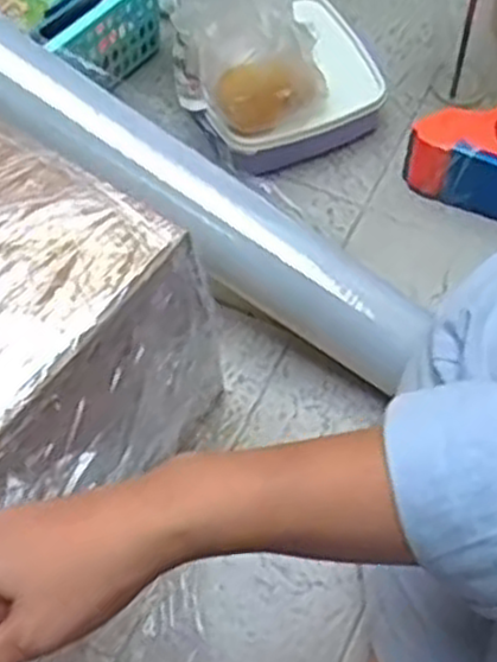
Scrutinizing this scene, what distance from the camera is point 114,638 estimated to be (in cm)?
60.3

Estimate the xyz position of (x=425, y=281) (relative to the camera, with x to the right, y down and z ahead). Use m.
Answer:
(0.144, -0.040, 0.727)

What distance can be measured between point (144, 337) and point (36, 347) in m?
0.063

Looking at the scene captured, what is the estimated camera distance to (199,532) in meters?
0.367

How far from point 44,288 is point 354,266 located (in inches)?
9.26

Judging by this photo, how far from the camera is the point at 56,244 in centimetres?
49.6

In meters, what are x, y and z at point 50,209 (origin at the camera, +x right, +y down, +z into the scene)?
(-0.106, -0.066, 0.511)

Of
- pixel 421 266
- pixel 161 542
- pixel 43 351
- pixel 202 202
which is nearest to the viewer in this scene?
pixel 161 542

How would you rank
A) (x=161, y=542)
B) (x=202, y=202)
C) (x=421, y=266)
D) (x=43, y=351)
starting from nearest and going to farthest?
1. (x=161, y=542)
2. (x=43, y=351)
3. (x=202, y=202)
4. (x=421, y=266)

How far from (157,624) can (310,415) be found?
0.593 feet

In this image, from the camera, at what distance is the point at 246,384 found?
0.686 m

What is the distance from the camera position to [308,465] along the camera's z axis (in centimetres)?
36.7

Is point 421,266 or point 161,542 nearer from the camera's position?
point 161,542

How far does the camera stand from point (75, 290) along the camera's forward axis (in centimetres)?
48.1

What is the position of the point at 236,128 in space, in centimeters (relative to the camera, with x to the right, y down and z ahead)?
(-0.8, -16.0, 73.0)

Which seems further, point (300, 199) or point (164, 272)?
point (300, 199)

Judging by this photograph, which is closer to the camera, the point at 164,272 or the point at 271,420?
the point at 164,272

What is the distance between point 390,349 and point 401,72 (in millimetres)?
339

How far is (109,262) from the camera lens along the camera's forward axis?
0.491m

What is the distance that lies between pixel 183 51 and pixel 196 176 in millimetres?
157

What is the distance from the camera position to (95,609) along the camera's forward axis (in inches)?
14.51

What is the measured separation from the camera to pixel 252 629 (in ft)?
1.964

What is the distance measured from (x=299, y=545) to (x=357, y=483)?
38 mm
